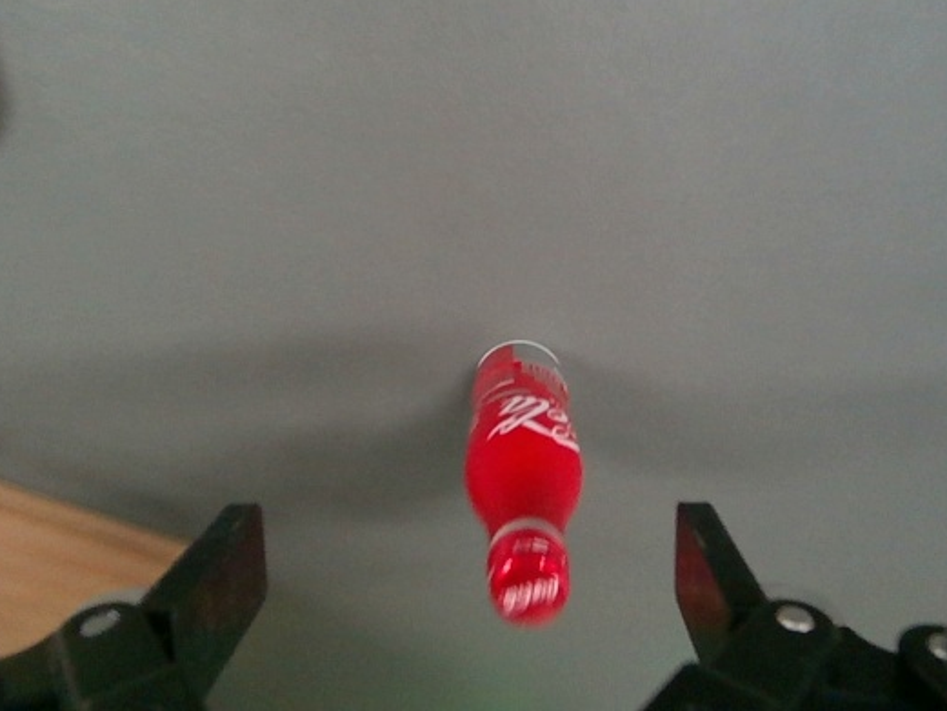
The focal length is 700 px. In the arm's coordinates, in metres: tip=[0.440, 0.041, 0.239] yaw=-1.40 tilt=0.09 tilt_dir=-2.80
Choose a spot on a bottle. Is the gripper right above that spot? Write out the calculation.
Bottle: at (524, 464)
Where the gripper would land: (483, 274)
Error right in the image: about 0.017 m
Error up in the image: about -0.048 m
Image right, in the arm's axes = (cos(yaw), sin(yaw)) = (cos(-1.40), sin(-1.40)) = (0.170, -0.985)
Image up, in the arm's axes = (-sin(yaw), cos(yaw)) = (0.985, 0.170)
Move = error right * image right + error up * image up = 0.017 * (0.170, -0.985) + (-0.048) * (0.985, 0.170) = (-0.044, -0.025) m
Target = tip + move = (0.440, 0.041) + (-0.044, -0.025) = (0.396, 0.016) m
Length of the move = sqrt((-0.044)^2 + (-0.025)^2) = 0.051 m
Lined up (within 0.02 m)? 0.051 >= 0.02, so no
